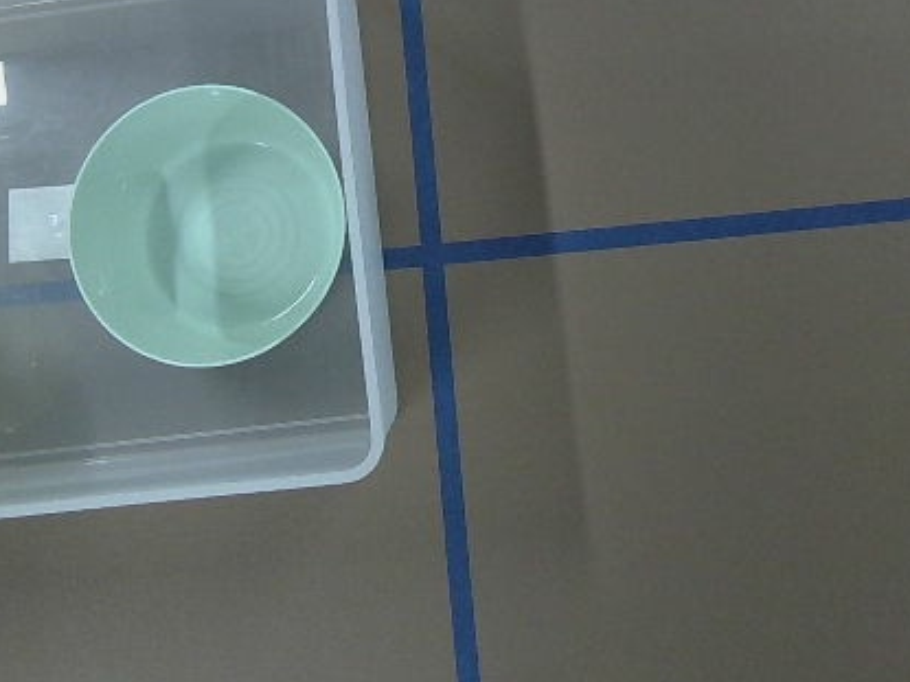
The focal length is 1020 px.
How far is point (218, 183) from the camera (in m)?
0.48
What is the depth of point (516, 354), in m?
0.46
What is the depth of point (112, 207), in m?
0.47
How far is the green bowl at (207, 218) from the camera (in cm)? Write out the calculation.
Actual size ≈ 12.1 cm
Edge pixels: (207, 86), (207, 365)
Apparent size = 365 − 86 = 279 px
Distance = focal length × actual size ÷ apparent size = 1020 × 12.1 ÷ 279 = 44.2 cm
